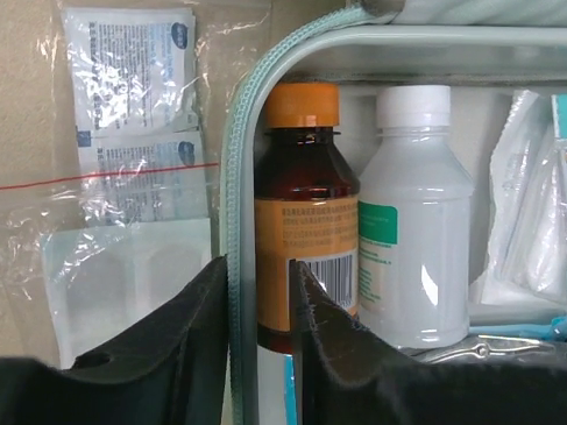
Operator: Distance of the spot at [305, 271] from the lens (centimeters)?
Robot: It's 13 cm away.
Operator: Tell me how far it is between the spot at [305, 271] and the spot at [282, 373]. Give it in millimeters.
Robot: I'd say 95 mm.
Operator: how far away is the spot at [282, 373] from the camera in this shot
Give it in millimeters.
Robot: That's 204 mm.
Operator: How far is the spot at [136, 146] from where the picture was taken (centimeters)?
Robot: Maybe 19 cm.
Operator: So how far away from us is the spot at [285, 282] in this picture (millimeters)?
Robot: I'd estimate 163 mm.
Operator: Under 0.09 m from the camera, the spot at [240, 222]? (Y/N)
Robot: N
